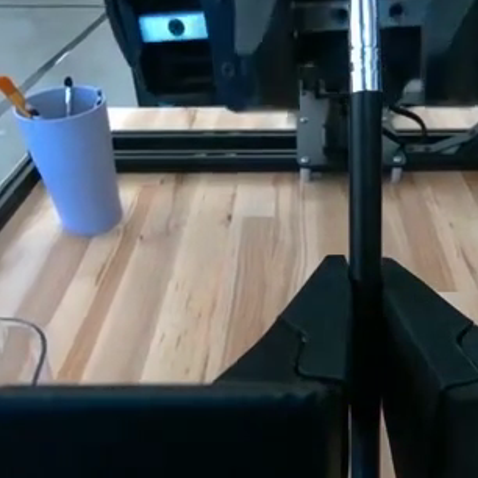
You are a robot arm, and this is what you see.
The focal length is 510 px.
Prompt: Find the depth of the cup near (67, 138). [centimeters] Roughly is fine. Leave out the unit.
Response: 44

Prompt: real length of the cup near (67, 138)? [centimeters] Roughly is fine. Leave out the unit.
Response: 14

